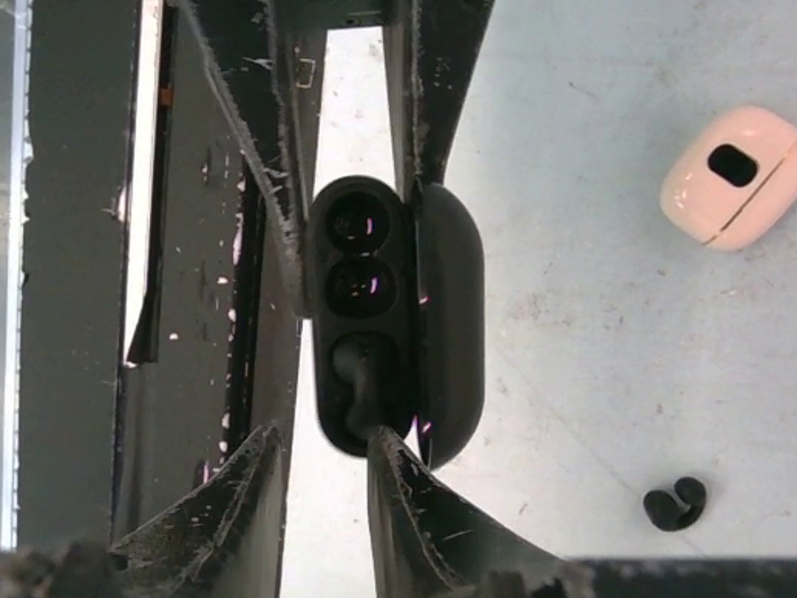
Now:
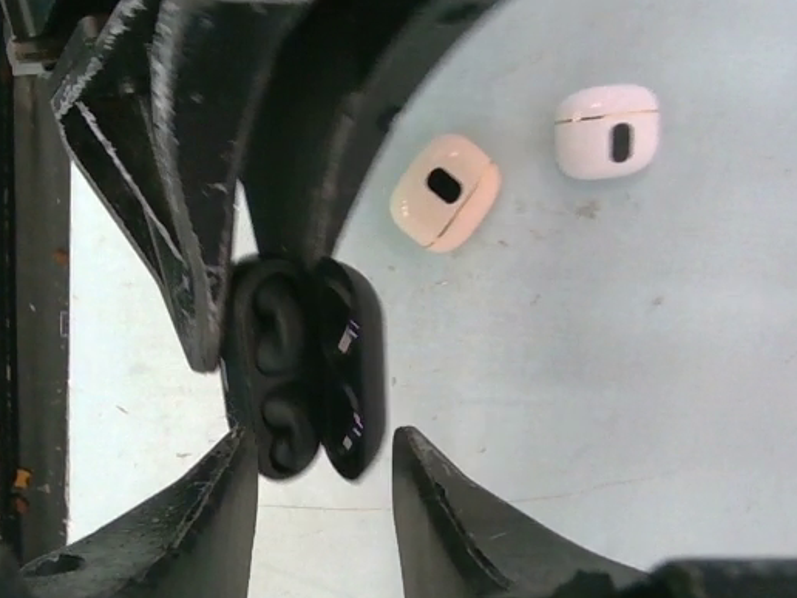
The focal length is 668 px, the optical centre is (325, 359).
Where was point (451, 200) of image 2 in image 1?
[742, 183]
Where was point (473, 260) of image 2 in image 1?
[775, 264]
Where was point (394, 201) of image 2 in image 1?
[665, 190]
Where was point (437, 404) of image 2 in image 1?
[720, 444]
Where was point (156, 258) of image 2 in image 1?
moved
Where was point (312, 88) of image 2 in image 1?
moved
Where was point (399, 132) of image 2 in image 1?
[675, 112]
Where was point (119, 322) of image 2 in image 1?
hidden
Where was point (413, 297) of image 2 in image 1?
[688, 308]
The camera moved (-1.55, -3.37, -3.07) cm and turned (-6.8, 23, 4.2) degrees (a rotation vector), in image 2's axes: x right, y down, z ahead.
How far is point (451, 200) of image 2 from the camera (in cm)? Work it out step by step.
In image 1: (742, 183)
Lens distortion: small
Corrected for the turn = (742, 183) rotated by (6.8, -23, -4.2) degrees = (424, 108)
Parallax in y = 108 - 200 = -92 px
Pixels from centre = 108 - 359 = -251 px
Depth = (focal length · move down - pixels from centre · move ahead) / parallax = (668 · (-3.37) - (-251) · (-3.07)) / (-92) = (-2251.16 - 770.57) / (-92) = -3021.73 / (-92) = 32.8 cm
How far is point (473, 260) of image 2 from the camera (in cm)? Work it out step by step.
In image 1: (775, 264)
Lens distortion: small
Corrected for the turn = (775, 264) rotated by (6.8, -23, -4.2) degrees = (451, 182)
Parallax in y = 182 - 260 = -78 px
Pixels from centre = 182 - 359 = -177 px
Depth = (focal length · move down - pixels from centre · move ahead) / parallax = (668 · (-3.37) - (-177) · (-3.07)) / (-78) = (-2251.16 - 543.39) / (-78) = -2794.55 / (-78) = 35.8 cm
